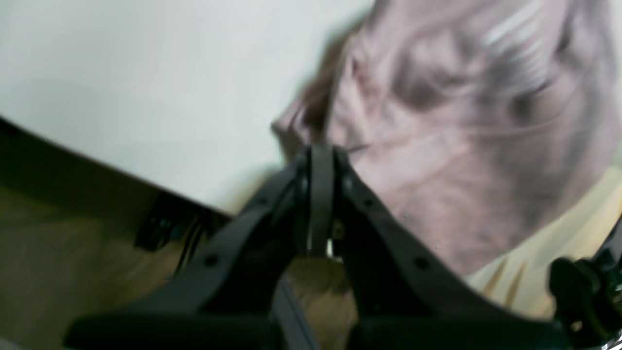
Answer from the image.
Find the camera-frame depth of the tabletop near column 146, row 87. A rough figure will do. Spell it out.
four inches
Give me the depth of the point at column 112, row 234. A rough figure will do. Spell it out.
twenty-eight inches
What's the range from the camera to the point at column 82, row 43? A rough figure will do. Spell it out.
three inches
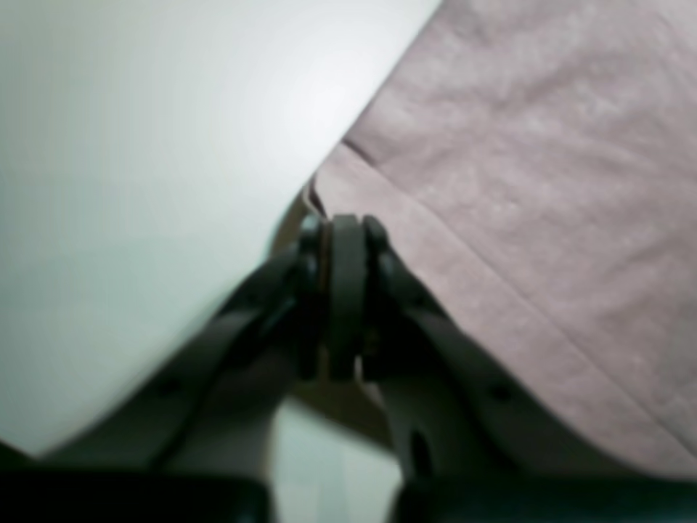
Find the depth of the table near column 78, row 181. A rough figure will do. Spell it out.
five inches
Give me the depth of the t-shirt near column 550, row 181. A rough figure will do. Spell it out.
eight inches
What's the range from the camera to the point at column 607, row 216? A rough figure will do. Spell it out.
eight inches
